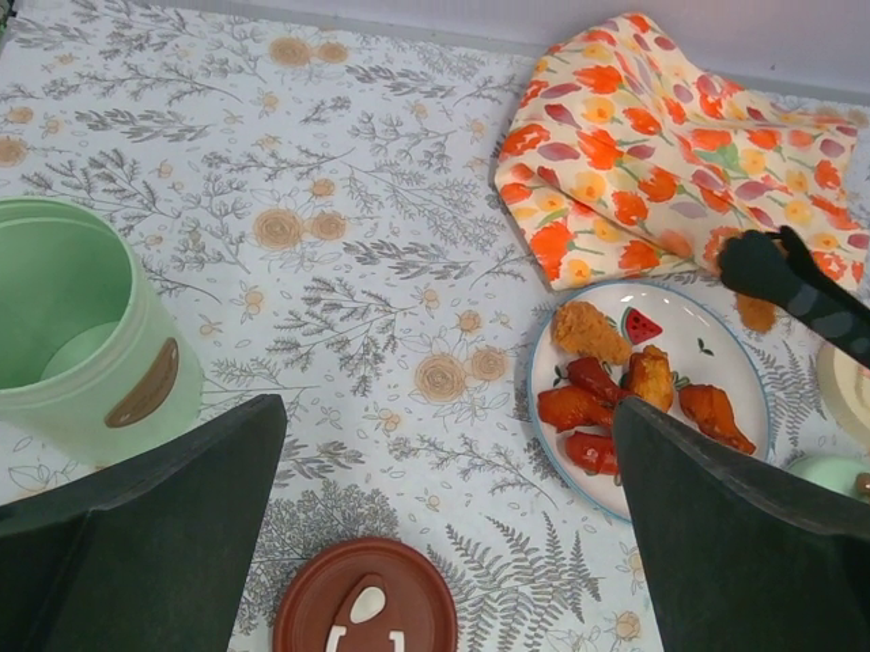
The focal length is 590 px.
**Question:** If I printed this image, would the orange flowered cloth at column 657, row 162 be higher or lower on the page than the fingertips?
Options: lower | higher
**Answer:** higher

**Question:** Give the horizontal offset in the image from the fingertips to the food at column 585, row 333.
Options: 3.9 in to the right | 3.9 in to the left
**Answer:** 3.9 in to the right

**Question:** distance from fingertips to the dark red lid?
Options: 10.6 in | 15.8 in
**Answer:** 10.6 in

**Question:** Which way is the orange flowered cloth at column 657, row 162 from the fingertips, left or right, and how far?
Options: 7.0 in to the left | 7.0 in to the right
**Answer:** 7.0 in to the right

